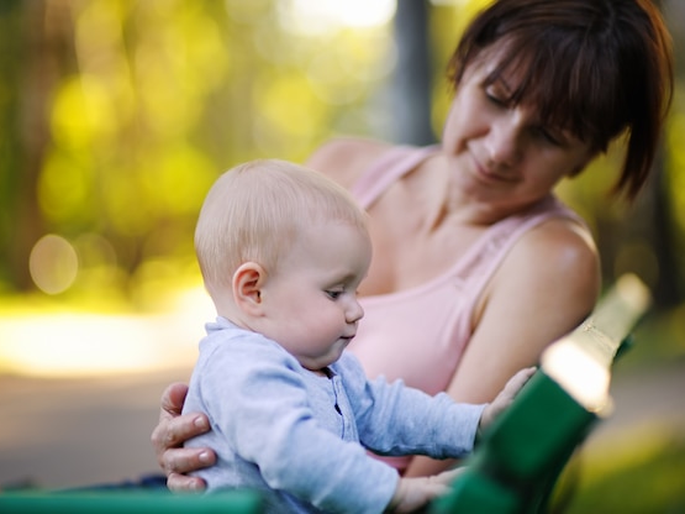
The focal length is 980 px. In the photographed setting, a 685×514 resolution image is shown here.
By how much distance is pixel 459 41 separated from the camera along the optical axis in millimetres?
2671

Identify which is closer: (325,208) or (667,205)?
(325,208)

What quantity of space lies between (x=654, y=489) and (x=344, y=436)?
4.05 m

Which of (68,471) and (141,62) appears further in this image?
(141,62)

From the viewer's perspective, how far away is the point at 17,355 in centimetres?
1038

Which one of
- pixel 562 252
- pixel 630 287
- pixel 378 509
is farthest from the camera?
pixel 562 252

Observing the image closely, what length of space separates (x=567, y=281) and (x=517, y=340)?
0.68 feet

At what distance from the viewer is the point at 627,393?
893cm

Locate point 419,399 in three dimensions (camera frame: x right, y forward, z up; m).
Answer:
(0.15, 1.93, -0.28)

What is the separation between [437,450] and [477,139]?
94 centimetres

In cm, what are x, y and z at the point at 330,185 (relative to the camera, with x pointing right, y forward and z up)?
(-2, 169, 12)

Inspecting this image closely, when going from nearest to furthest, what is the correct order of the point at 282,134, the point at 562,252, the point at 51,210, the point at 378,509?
1. the point at 378,509
2. the point at 562,252
3. the point at 51,210
4. the point at 282,134

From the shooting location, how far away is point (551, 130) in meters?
2.44

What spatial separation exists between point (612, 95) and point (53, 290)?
15122 millimetres

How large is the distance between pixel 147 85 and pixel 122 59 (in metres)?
0.84

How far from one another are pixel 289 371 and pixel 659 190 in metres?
12.1

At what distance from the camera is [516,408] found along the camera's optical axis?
3.44 ft

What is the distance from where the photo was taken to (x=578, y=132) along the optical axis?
2440 mm

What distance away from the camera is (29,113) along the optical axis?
14604mm

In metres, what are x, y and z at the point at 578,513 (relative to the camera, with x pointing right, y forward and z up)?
(1.22, 5.05, -1.32)

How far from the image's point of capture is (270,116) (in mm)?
40706

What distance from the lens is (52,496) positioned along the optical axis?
1.12 meters

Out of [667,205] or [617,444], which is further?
[667,205]
